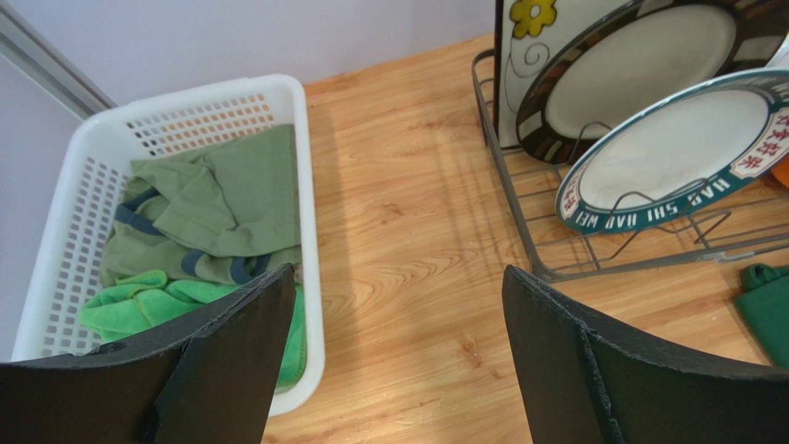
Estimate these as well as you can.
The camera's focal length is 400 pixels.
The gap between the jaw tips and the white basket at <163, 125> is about 441 mm.
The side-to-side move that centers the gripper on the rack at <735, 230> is 353 mm to the right.
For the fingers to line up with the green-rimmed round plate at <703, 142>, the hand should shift 271 mm to the right.
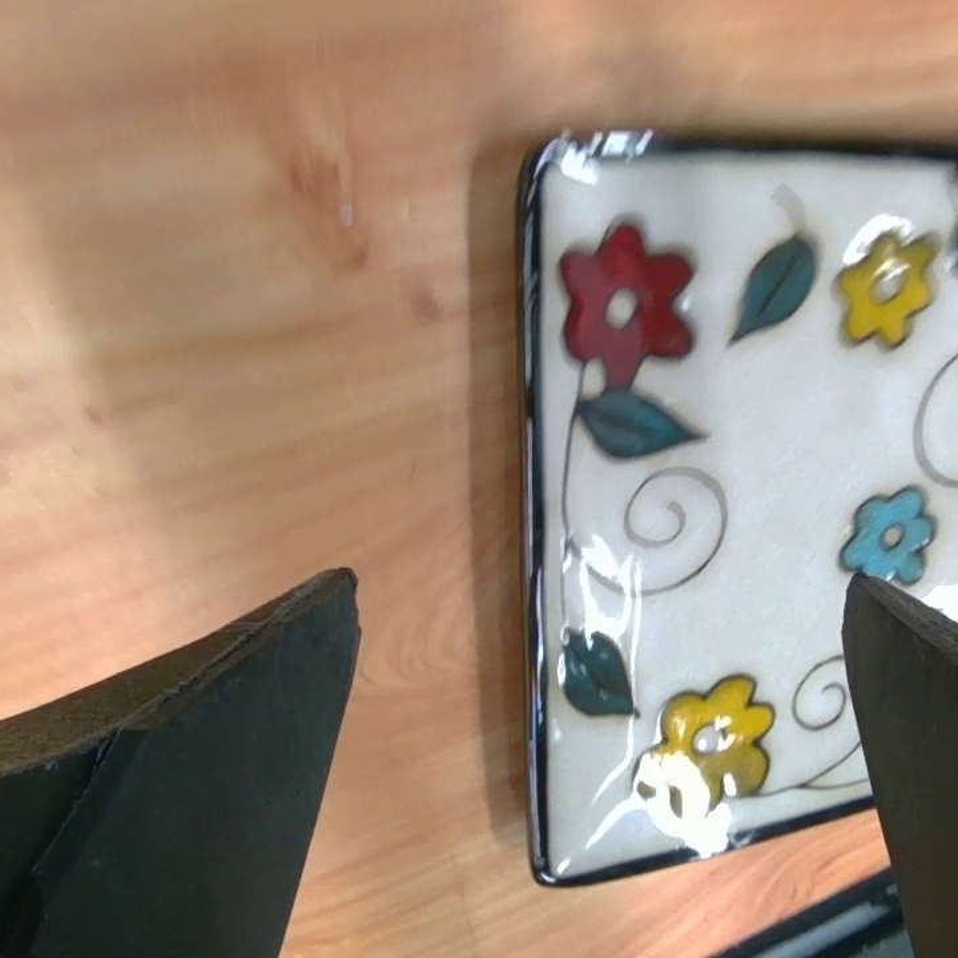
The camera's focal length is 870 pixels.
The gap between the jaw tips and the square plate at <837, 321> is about 127 mm.
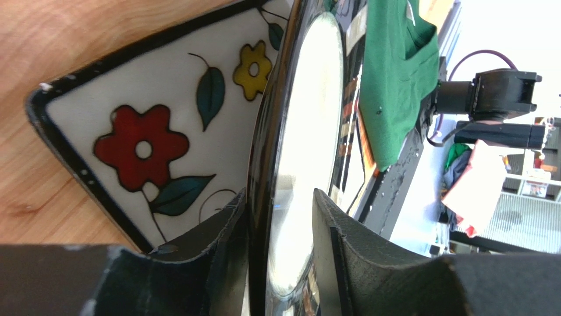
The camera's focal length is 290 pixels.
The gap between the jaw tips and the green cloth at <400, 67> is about 260 mm.
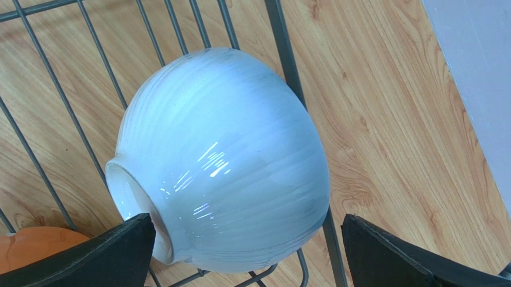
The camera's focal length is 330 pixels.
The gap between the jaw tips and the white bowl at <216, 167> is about 38 mm.
